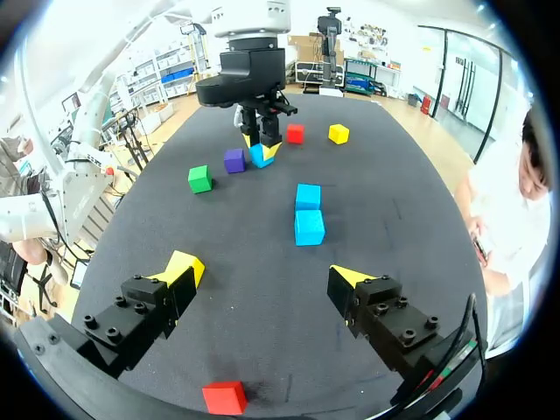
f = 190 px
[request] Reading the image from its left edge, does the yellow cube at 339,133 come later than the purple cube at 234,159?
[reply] yes
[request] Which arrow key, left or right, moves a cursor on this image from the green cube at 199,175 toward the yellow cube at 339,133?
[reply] right
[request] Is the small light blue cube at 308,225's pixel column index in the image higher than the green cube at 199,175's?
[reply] yes
